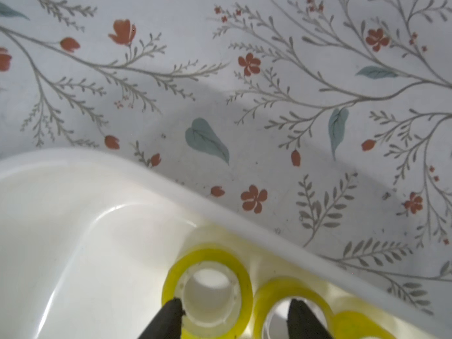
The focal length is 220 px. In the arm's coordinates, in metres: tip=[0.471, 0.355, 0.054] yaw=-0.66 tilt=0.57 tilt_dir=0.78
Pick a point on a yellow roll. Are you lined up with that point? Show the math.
Yellow roll: pixel (213, 325)
Where the gripper would land: (236, 292)
Error right in the image ≈ -0.012 m
Error up in the image ≈ -0.017 m
Image right, in the arm's axes = (cos(yaw), sin(yaw)) = (cos(-0.66), sin(-0.66)) = (0.790, -0.613)
Image up, in the arm's axes = (-sin(yaw), cos(yaw)) = (0.613, 0.790)
Move = error right × image right + error up × image up = -0.012 × (0.790, -0.613) + (-0.017) × (0.613, 0.790) = (-0.020, -0.006) m
New position = tip + move = (0.471, 0.355) + (-0.020, -0.006) = (0.451, 0.349) m
Length of the move = √((-0.020)² + (-0.006)²) = 0.021 m
Lined up (within 0.02 m)? 0.021 ≥ 0.02, so no
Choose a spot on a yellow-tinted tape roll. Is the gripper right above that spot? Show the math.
Yellow-tinted tape roll: pixel (211, 256)
Where the gripper would land: (236, 292)
Error right in the image ≈ -0.013 m
Error up in the image ≈ 0.017 m
Image right, in the arm's axes = (cos(yaw), sin(yaw)) = (cos(-0.66), sin(-0.66)) = (0.790, -0.613)
Image up, in the arm's axes = (-sin(yaw), cos(yaw)) = (0.613, 0.790)
Move = error right × image right + error up × image up = -0.013 × (0.790, -0.613) + 0.017 × (0.613, 0.790) = (0.000, 0.021) m
New position = tip + move = (0.471, 0.355) + (0.000, 0.021) = (0.471, 0.376) m
Length of the move = √(0.000² + 0.021²) = 0.021 m
Lined up (within 0.02 m)? 0.021 ≥ 0.02, so no
